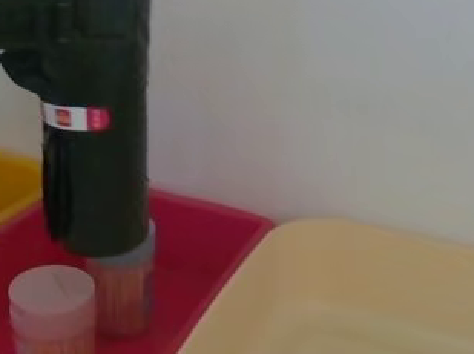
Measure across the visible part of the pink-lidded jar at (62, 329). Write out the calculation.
True size ≈ 4.6 cm
Edge pixels: (13, 329), (94, 329)
Size in pixels = 94 - 13 = 81 px
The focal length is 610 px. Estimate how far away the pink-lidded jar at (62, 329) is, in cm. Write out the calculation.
Distance from the camera = focal length × true size / size in pixels = 610 × 4.6 / 81 = 34.6 cm
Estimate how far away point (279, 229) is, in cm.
44.9
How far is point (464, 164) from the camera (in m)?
0.43
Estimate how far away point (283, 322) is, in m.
0.45
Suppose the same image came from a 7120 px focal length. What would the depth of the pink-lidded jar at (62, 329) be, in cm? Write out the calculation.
Distance from the camera = focal length × true size / size in pixels = 7120 × 4.6 / 81 = 404.3 cm
